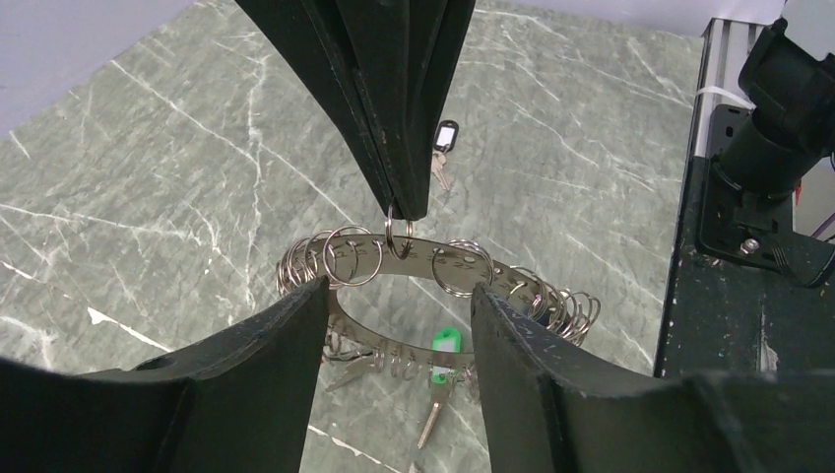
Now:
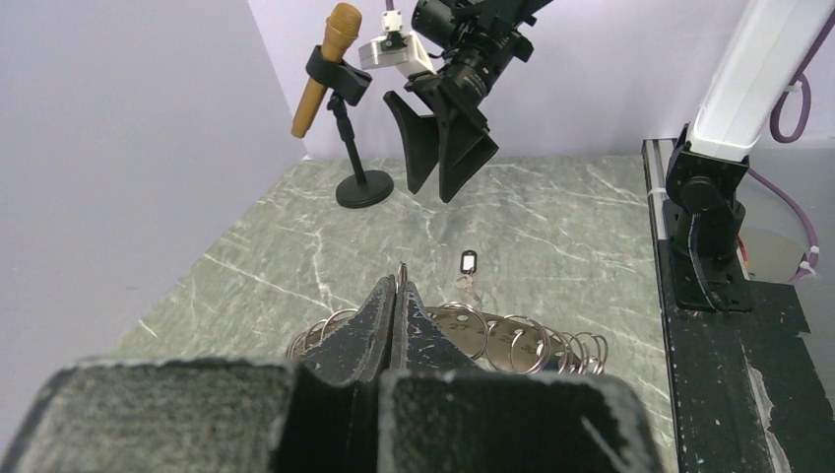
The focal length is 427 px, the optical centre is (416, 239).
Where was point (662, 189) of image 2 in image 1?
[718, 90]
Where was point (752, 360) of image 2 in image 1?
[770, 336]
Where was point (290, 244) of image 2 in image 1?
[225, 69]
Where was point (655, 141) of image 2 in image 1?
[726, 23]
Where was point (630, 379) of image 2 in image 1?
[611, 330]
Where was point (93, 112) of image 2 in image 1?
out of view
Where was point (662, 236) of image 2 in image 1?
[700, 153]
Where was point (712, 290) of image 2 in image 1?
[747, 237]
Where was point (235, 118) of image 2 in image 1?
out of view
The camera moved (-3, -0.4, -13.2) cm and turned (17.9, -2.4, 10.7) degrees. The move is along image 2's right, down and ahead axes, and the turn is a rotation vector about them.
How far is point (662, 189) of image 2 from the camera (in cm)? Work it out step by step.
Match in image 1: (718, 90)
Lens distortion: small
Corrected for the turn = (718, 90) rotated by (-17.9, 2.4, -10.7) degrees = (702, 175)
Disparity in x = 702 - 662 = 40 px
Pixels from centre = 702 - 416 = 286 px
Depth = (focal length * move right - pixels from centre * move ahead) / disparity = (427 * (-3) - 286 * (-13.2)) / 40 = (-1281 - (-3775.2)) / 40 = 2494.2 / 40 = 62.4 cm
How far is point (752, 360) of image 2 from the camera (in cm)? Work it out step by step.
Match in image 1: (770, 336)
Lens distortion: small
Corrected for the turn = (770, 336) rotated by (-17.9, 2.4, -10.7) degrees = (869, 414)
Disparity in x = 869 - 752 = 117 px
Pixels from centre = 869 - 416 = 453 px
Depth = (focal length * move right - pixels from centre * move ahead) / disparity = (427 * (-3) - 453 * (-13.2)) / 117 = (-1281 - (-5979.6)) / 117 = 4698.6 / 117 = 40.2 cm
